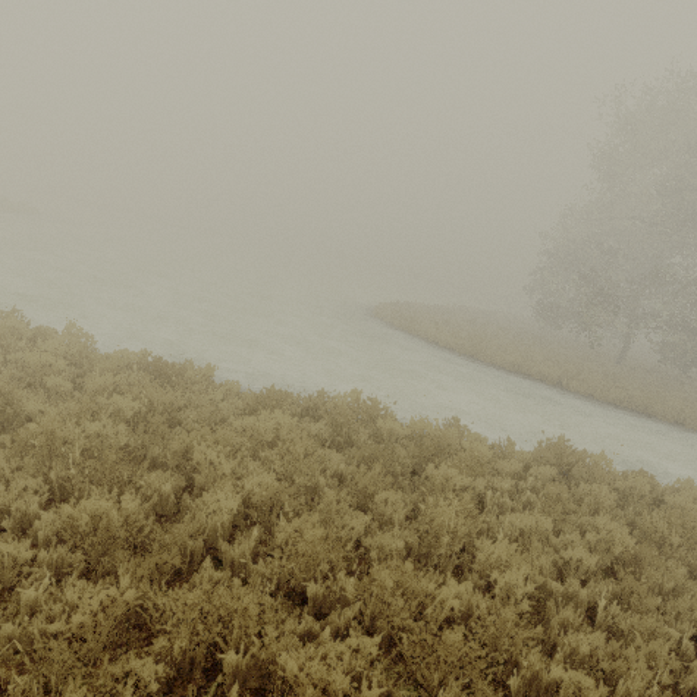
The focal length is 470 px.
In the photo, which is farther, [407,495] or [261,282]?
[261,282]

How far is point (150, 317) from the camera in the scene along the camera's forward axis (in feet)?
51.7

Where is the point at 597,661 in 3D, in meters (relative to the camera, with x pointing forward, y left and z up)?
(4.36, -2.50, -3.14)

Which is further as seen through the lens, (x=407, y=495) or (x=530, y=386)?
(x=530, y=386)

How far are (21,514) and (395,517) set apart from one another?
391 centimetres

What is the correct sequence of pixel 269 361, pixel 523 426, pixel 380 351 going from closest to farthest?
pixel 523 426 < pixel 269 361 < pixel 380 351

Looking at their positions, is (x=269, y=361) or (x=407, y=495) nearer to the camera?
(x=407, y=495)

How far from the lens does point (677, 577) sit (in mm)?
5401

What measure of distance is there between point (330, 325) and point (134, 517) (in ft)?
55.9

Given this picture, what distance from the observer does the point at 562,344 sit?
30.5m

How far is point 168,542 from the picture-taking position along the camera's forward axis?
449 centimetres

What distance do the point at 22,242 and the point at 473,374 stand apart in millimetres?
22538

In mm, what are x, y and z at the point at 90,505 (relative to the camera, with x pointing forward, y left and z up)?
(4288, 2283, -1412)

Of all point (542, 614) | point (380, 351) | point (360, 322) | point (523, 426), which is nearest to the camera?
point (542, 614)

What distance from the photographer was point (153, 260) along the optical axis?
1175 inches

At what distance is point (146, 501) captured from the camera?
4833 millimetres

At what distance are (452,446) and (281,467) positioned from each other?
3156 millimetres

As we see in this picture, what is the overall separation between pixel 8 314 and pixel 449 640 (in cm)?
1028

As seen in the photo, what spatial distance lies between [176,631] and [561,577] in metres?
4.56

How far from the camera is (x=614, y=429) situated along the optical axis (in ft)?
46.7

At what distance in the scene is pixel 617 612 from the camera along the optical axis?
4.65m
